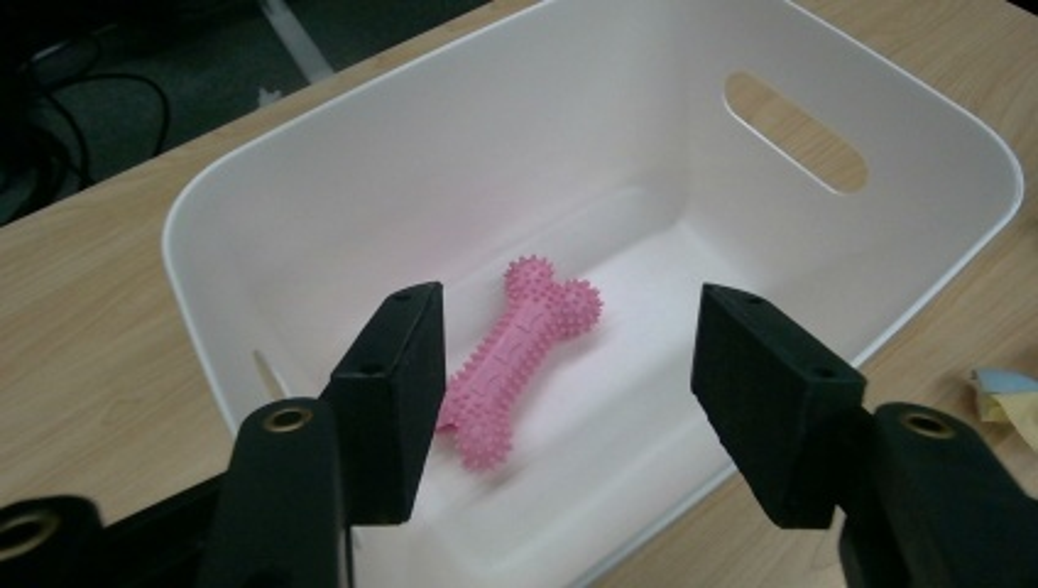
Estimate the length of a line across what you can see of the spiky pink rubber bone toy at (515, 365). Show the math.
Physical size ≈ 10.8 cm
Endpoints: (463, 463), (561, 280)
Size in pixels = √((561 - 463)² + (463 - 280)²) = 208 px
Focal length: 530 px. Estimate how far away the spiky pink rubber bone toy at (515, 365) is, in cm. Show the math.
Distance from the camera = focal length · physical size / size in pixels = 530 · 10.8 / 208 = 27.5 cm
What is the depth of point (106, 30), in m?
1.510
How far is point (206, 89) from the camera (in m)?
1.386
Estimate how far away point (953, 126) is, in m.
0.192
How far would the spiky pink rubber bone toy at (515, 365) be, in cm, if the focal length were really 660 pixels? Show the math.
Distance from the camera = focal length · physical size / size in pixels = 660 · 10.8 / 208 = 34.3 cm
